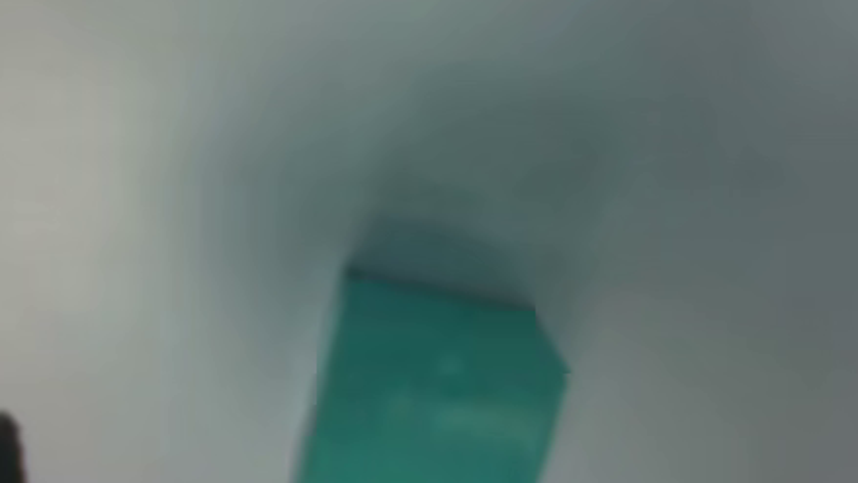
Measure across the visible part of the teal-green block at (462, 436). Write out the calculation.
Physical span ≈ 4.1 cm
Edges: (316, 400), (544, 457)
Apparent span = sqrt((544 - 316)^2 + (457 - 400)^2) = 235 px
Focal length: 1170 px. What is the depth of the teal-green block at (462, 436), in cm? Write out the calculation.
Depth = focal length * physical span / apparent span = 1170 * 4.1 / 235 = 20.4 cm
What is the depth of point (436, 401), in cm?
20.2
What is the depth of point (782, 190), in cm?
24.4
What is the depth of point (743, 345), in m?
0.25
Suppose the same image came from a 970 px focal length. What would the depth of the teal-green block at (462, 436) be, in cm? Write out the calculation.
Depth = focal length * physical span / apparent span = 970 * 4.1 / 235 = 16.9 cm
